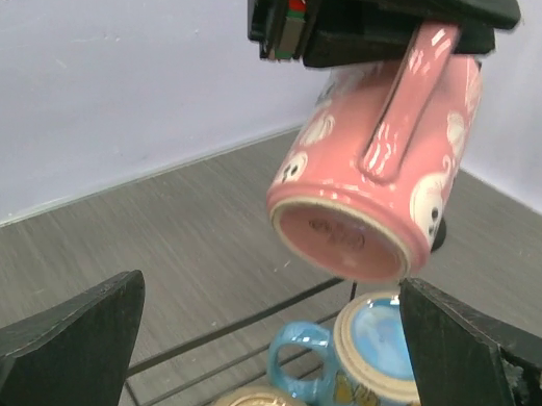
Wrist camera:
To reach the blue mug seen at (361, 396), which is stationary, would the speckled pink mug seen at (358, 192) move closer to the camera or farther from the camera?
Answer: Farther.
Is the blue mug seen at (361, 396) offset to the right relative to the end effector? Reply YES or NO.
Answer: YES.
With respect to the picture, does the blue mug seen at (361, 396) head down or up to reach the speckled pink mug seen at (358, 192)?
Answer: Up.
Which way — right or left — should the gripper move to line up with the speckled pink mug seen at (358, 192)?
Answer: Right.
